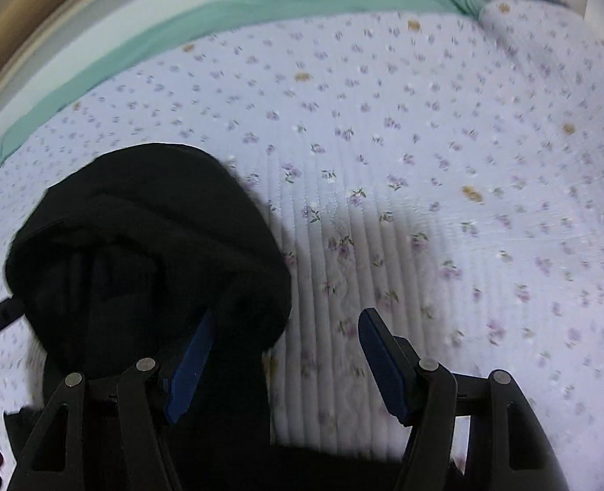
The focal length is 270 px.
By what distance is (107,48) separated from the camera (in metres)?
0.29

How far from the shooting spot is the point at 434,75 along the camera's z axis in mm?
269

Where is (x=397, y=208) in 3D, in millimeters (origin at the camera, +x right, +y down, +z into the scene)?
(86, -33, 230)

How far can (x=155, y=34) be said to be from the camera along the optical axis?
30.7 cm

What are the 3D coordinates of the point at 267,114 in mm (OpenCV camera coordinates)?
(-38, -153, 287)

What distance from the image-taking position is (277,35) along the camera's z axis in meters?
0.32

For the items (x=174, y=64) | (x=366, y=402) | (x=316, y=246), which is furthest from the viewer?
(x=174, y=64)

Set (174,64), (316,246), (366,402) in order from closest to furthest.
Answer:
(366,402) → (316,246) → (174,64)

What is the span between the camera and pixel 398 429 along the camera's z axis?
0.510 ft

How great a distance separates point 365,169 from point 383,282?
0.11 meters

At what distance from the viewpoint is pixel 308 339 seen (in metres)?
0.20

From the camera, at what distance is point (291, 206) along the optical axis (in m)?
0.25

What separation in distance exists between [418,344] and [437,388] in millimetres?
133

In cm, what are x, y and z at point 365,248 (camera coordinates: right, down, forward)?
(5.3, 0.2, 22.0)

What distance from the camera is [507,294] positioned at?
18.3 centimetres

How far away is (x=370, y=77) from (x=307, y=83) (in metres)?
0.08

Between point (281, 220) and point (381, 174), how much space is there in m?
0.10

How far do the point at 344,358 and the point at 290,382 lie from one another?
4.4 centimetres

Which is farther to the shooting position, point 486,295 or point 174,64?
point 174,64

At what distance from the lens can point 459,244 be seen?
0.685 ft

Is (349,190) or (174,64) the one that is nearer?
(349,190)

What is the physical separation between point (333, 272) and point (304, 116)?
0.591ft

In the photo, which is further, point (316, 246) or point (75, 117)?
point (75, 117)
